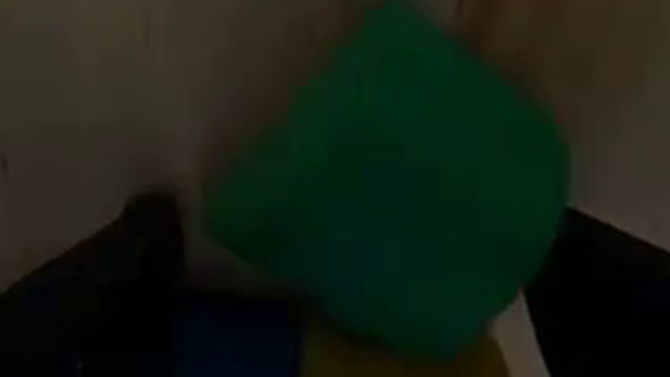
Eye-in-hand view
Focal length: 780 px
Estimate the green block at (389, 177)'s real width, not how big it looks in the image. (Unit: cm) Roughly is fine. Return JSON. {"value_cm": 3}
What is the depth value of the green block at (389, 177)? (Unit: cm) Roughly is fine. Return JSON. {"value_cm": 8}
